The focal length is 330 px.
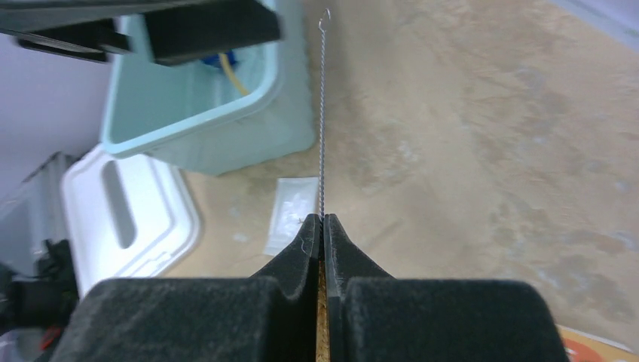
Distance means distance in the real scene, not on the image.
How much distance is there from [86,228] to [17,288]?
0.361 feet

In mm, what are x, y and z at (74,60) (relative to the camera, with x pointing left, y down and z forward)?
(404, -203, 520)

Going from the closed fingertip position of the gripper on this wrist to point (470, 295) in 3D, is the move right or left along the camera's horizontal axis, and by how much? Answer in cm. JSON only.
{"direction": "right", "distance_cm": 1.7}

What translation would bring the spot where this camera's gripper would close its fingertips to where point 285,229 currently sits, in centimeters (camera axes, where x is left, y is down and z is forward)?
(4.5, 3.5, 23.5)

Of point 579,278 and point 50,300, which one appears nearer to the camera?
point 579,278

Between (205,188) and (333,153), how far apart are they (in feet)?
0.63

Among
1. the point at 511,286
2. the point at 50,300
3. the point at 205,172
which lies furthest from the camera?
the point at 50,300

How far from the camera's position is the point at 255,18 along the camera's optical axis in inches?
6.67

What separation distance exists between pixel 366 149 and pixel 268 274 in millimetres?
319

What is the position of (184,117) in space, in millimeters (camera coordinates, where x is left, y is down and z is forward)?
(194, -95, 449)

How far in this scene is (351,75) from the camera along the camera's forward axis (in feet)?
1.40

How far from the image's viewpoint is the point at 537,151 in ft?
1.04

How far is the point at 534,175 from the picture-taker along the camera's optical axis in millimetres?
311

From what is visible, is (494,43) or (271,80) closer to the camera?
(271,80)

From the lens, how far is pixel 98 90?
572mm

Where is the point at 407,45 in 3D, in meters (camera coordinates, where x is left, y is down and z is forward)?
(-0.103, -0.177, 0.410)

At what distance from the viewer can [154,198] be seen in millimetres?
471

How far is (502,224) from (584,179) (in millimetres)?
81

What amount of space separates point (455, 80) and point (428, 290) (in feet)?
1.27

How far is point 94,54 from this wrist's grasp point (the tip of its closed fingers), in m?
0.14

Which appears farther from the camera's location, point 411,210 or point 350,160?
point 350,160

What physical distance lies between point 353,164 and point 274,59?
0.509 feet

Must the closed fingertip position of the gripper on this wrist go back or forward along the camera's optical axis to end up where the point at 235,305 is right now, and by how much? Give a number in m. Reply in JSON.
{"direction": "back", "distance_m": 0.117}

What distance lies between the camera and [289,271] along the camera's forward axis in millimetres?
83

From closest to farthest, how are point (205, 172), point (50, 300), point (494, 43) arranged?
point (494, 43)
point (205, 172)
point (50, 300)

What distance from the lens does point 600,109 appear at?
0.31 metres

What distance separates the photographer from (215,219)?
17.18 inches
